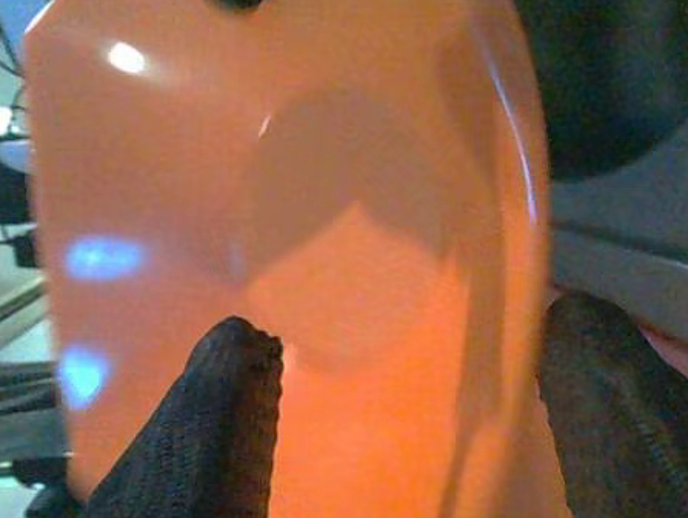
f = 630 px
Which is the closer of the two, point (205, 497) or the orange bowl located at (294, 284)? point (205, 497)
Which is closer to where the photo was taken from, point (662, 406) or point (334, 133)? point (662, 406)
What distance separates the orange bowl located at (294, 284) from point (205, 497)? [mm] 133
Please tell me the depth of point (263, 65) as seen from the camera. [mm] 178
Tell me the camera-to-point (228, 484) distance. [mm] 67
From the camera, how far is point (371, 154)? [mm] 162
